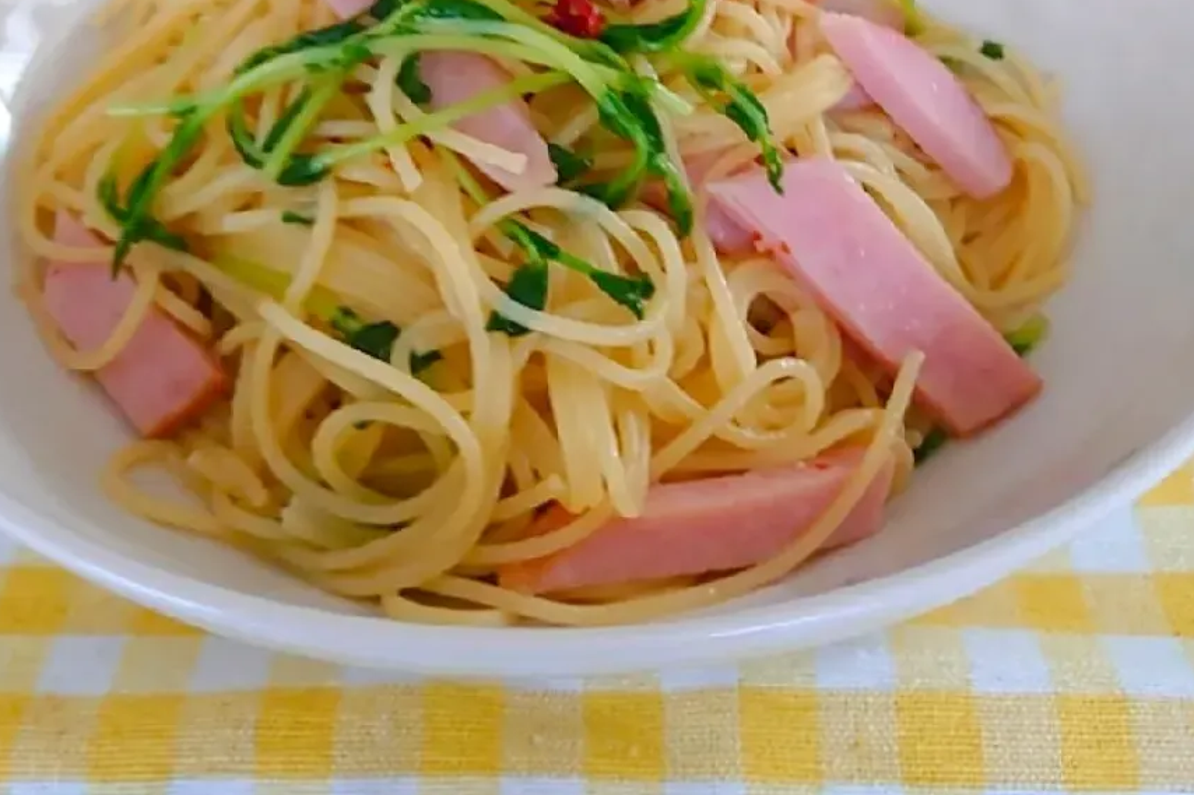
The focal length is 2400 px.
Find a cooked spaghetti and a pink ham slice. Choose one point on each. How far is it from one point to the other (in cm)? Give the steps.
Cooked spaghetti: at (541, 231), depth: about 36.9 cm
Pink ham slice: at (708, 527), depth: about 34.2 cm
Offset across the image: about 4.7 cm
Depth offset = 36.9 - 34.2 = 2.7 cm
Total distance = sqrt(offset across the image^2 + depth offset^2) = sqrt(4.7^2 + 2.7^2) = 5.4 cm
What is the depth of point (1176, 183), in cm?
37.0
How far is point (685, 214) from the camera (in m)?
0.370
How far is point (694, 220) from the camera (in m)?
0.372
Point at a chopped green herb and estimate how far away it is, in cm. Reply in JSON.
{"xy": [511, 34], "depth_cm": 36.9}
